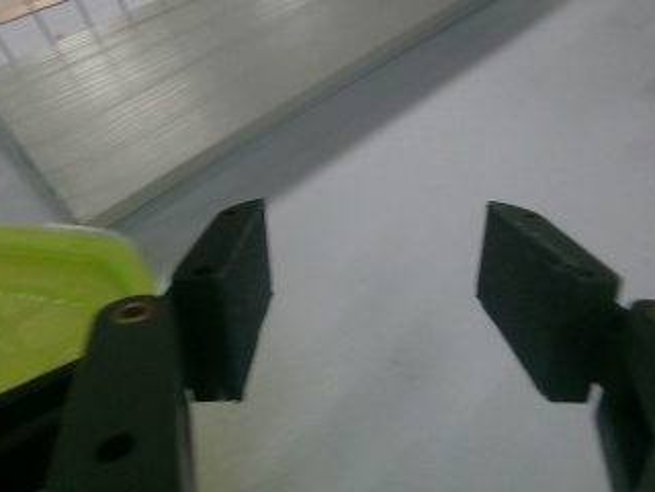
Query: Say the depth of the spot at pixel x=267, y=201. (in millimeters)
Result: Approximately 219 mm.
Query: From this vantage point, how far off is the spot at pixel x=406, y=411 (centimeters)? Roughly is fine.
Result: Approximately 16 cm.
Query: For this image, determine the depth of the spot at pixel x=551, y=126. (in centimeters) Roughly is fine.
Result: Depth: 24 cm.
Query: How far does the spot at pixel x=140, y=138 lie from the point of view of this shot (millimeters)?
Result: It's about 229 mm away.
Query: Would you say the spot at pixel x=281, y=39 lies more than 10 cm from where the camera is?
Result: yes
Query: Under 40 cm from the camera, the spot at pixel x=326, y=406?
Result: yes
